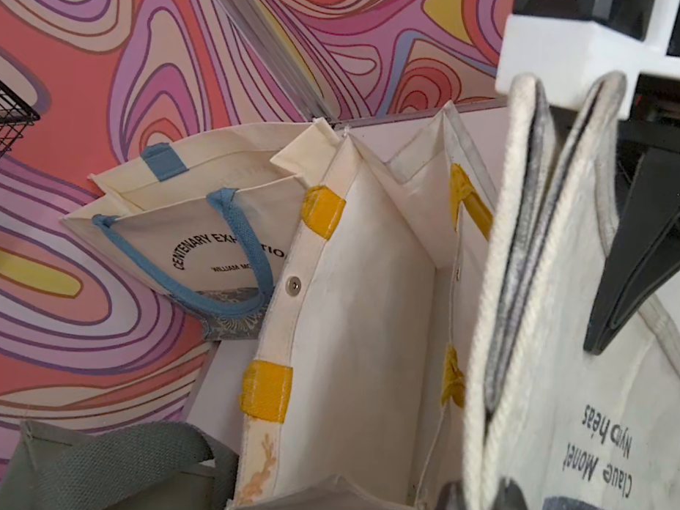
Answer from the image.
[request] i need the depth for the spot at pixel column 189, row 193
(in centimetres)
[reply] ~67.4 cm
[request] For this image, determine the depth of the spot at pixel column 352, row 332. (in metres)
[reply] ~0.471 m
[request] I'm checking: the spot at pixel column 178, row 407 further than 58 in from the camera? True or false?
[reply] false
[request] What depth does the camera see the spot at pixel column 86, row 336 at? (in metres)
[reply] ~0.694 m
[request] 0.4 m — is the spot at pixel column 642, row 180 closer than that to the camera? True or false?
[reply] true
